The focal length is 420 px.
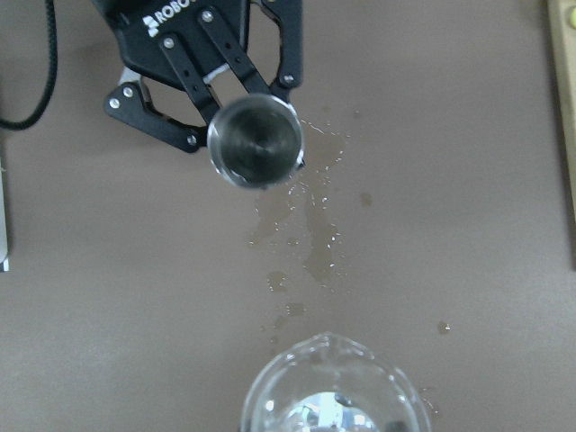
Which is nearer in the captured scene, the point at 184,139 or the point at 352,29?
the point at 184,139

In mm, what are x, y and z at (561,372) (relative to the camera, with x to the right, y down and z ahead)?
(261, 151, 397)

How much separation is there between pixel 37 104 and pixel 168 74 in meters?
0.295

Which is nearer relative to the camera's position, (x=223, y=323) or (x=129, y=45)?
(x=129, y=45)

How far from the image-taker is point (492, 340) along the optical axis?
0.402 meters

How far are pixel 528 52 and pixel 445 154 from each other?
129 mm

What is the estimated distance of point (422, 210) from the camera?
410mm

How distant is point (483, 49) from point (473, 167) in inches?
4.61

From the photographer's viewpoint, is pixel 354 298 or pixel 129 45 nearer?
pixel 129 45

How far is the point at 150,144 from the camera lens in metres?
0.429

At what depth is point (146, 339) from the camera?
0.424 m

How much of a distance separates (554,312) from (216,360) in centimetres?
33.3

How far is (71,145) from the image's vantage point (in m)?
0.434

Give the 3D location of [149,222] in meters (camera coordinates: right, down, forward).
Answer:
(-0.143, 0.008, 0.427)

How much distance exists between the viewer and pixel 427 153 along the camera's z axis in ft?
1.347

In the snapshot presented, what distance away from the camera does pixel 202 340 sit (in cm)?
42.0

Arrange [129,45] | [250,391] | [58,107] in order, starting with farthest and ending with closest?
[58,107] → [250,391] → [129,45]

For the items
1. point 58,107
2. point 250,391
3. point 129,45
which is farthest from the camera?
point 58,107

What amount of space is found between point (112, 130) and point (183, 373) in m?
0.258

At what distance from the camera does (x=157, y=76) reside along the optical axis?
226 millimetres

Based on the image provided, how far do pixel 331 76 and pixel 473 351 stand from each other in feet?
1.000

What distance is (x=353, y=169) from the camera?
415mm

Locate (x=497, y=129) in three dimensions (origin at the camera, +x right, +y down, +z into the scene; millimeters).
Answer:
(204, -84, 407)
